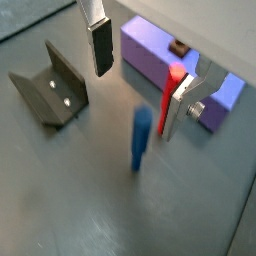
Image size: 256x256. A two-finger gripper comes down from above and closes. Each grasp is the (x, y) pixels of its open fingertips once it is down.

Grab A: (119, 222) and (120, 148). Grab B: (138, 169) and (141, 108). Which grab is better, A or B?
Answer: B

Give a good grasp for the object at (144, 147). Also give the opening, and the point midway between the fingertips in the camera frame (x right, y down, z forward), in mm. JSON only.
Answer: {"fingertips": [[123, 131], [158, 140]], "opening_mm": 43, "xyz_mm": [18, 7, 190]}

